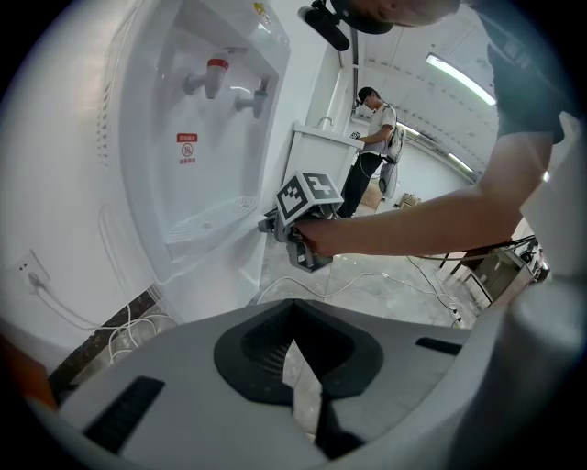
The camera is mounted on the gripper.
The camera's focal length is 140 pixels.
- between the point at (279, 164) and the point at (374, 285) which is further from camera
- The point at (279, 164).
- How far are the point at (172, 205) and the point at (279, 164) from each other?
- 36.0 in.
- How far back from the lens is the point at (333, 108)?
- 77.3 in.
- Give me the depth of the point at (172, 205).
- 6.4 in.
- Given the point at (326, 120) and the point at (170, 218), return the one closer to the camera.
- The point at (170, 218).
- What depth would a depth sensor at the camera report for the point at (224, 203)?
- 10.8 in.
